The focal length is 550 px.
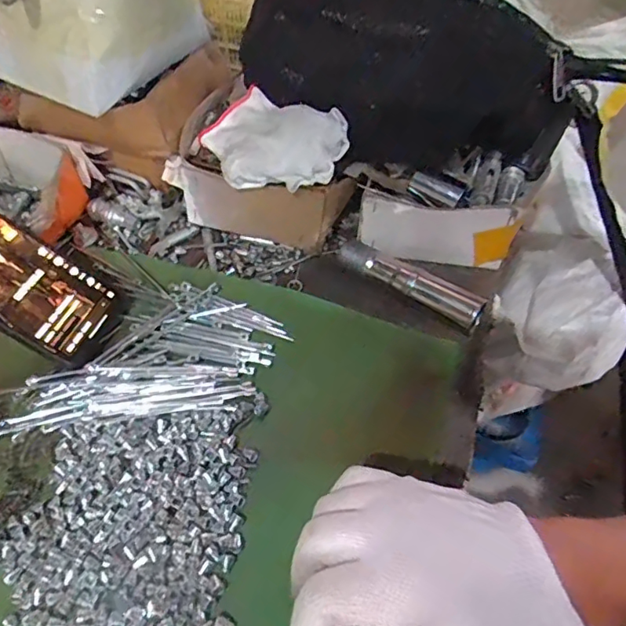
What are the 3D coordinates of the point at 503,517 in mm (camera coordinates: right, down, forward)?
(85, 92, 251)

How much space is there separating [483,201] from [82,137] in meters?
0.35

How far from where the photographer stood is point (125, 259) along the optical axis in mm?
451

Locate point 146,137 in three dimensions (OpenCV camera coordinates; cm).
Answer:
(-14.0, -14.7, 45.1)

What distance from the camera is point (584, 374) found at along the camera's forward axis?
57.8cm

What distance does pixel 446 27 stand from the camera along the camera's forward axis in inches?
15.91

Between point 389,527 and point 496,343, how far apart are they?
14.95 inches

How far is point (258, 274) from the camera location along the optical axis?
0.46 meters

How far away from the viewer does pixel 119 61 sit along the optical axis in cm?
39.7

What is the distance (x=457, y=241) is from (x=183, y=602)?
1.066 ft

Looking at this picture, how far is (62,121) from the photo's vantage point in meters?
0.47

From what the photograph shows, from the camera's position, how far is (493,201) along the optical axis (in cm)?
44.5

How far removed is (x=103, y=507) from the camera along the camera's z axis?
32.2cm

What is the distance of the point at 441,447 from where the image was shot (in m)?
0.37

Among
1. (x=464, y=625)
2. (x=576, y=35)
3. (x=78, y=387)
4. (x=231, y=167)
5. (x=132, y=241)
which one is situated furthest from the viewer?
(x=576, y=35)

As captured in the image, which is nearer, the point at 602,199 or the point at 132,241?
the point at 132,241

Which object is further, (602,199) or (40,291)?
(602,199)

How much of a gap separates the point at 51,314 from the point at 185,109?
0.687ft

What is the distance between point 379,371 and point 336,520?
0.529 feet

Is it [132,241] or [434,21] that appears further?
[132,241]

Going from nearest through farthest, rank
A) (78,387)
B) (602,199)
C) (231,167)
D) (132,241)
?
1. (78,387)
2. (231,167)
3. (132,241)
4. (602,199)

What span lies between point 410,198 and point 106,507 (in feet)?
1.02

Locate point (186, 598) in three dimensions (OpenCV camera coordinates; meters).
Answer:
(-0.069, 0.156, 0.294)
